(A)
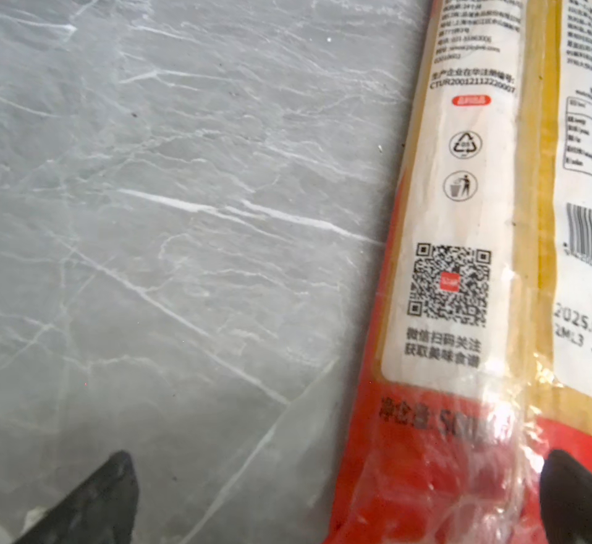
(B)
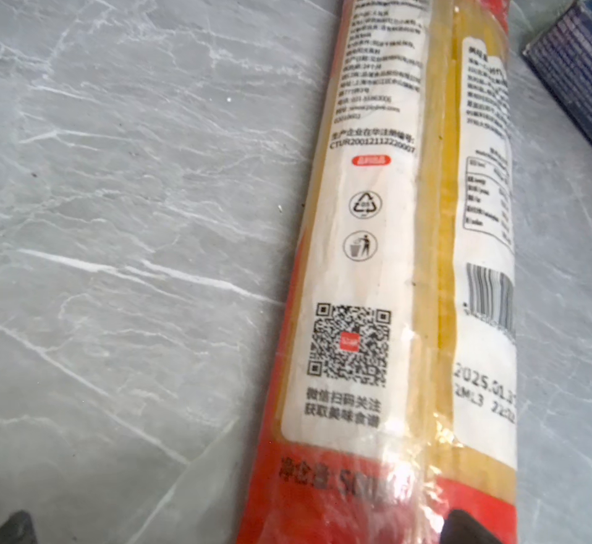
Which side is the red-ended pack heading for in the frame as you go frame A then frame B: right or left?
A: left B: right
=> A
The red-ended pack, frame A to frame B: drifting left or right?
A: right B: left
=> B
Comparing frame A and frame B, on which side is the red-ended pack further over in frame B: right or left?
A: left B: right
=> A
